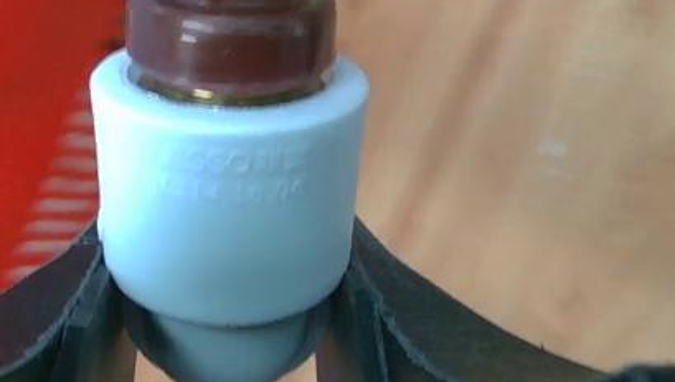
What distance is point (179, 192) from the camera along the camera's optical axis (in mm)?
91

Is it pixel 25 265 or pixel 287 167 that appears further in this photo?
pixel 25 265

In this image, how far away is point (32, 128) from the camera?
0.381 meters

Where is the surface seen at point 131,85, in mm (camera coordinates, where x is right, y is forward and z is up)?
(-28, 93, 14)

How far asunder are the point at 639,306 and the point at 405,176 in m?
0.128

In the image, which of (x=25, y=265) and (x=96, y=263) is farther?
(x=25, y=265)

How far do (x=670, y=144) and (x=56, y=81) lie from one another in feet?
0.999

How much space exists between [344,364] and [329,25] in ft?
0.156

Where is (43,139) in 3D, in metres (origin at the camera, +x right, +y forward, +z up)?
(-0.169, 0.390, 0.029)

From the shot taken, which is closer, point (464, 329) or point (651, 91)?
point (464, 329)

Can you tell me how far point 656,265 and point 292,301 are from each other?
0.866 feet

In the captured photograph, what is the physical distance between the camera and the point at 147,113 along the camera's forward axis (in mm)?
88

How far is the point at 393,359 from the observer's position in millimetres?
80

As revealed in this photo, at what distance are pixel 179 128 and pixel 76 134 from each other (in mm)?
349

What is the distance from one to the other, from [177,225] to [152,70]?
0.021 meters

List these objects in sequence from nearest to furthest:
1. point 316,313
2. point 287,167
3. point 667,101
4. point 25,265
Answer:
point 287,167
point 316,313
point 667,101
point 25,265

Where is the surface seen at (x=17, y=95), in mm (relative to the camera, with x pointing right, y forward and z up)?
(-172, 362, 51)

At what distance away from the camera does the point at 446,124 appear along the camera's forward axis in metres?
0.388

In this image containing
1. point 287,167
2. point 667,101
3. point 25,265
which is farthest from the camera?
point 25,265

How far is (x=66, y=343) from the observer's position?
0.075 metres

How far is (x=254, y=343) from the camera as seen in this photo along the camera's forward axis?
4.13 inches

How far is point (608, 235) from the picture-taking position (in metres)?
0.337

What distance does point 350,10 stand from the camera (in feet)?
1.412
